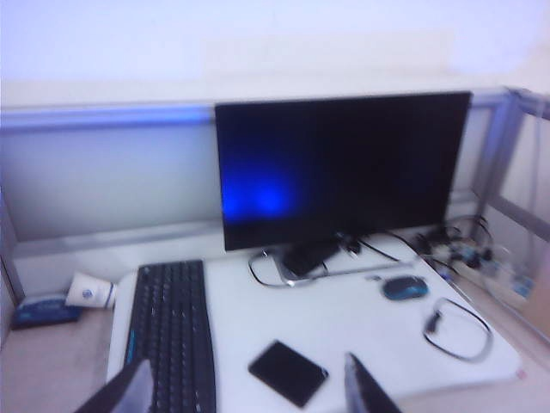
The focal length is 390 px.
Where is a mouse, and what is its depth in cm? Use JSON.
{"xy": [404, 287], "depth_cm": 84.3}
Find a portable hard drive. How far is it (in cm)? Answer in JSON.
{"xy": [288, 372], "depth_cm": 66.5}
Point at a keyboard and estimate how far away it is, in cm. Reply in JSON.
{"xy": [172, 331], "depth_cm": 72.5}
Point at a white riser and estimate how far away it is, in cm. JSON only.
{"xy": [344, 331], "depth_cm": 76.4}
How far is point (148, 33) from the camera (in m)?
0.745
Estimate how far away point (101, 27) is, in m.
0.719
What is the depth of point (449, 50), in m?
0.933
